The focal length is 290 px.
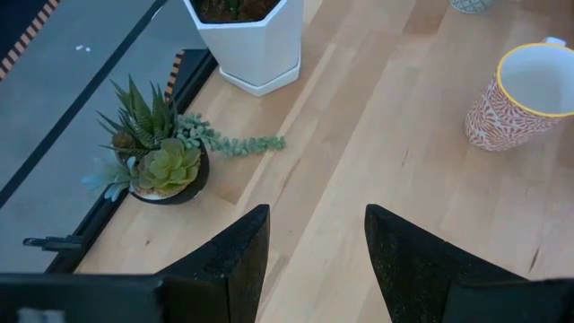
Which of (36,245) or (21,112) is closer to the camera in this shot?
(36,245)

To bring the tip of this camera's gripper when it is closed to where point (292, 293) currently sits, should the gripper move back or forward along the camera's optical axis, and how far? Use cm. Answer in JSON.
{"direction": "forward", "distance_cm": 21.3}

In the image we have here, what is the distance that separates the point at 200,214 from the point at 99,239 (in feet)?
0.44

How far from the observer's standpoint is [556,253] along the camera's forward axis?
30.9 cm

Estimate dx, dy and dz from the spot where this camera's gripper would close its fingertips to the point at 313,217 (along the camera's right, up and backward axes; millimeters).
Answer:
(19, -45, -243)

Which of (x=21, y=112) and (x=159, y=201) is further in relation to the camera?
(x=21, y=112)

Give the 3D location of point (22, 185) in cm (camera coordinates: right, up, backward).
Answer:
(-132.4, -10.4, -142.9)

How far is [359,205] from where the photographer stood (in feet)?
1.15

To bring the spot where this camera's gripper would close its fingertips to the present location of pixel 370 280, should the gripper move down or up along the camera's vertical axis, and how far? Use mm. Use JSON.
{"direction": "down", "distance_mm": 109}

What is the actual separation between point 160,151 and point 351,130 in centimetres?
23.7

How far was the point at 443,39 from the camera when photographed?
43.2 centimetres

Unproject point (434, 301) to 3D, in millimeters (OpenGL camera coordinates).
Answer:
(32, -30, -63)

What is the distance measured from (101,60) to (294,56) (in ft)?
5.88

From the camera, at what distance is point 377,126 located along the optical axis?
1.277 ft

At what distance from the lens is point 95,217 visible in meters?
0.36

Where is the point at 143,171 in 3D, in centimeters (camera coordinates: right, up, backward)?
(-15.5, -0.8, -30.7)

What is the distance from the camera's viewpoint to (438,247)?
71 millimetres

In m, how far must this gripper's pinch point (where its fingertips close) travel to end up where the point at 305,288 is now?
0.24

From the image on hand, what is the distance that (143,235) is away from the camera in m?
0.36

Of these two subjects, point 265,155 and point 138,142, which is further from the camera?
point 265,155

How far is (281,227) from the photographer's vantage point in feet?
1.15

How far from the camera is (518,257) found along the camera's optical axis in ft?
1.02

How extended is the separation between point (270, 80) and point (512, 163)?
0.32 metres

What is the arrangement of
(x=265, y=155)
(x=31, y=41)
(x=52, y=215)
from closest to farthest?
(x=265, y=155)
(x=52, y=215)
(x=31, y=41)

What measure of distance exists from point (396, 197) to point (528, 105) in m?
0.18

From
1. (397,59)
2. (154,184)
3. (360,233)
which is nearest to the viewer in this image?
(154,184)

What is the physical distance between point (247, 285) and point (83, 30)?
2364 millimetres
